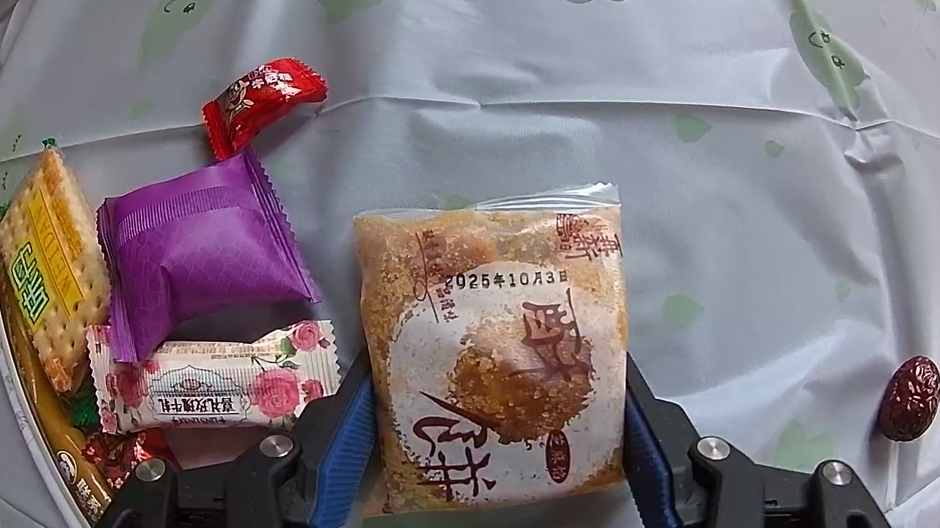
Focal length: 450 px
If this photo were rotated 90 degrees counterclockwise, would the rose packet at (x=219, y=380) end up above or below the flat crumb-cake packet at (x=497, y=348)? below
If the wrist turned the camera away from the purple packet at (x=204, y=255), would it be turning right or left? right
Counting items across the picture from one side, which side, left or right, should you count from for the flat crumb-cake packet at (x=497, y=348) to be counted after the purple packet at (x=204, y=255)? left
Which side, left or right, should the arm veer to avoid clipping the rose packet at (x=219, y=380)? right
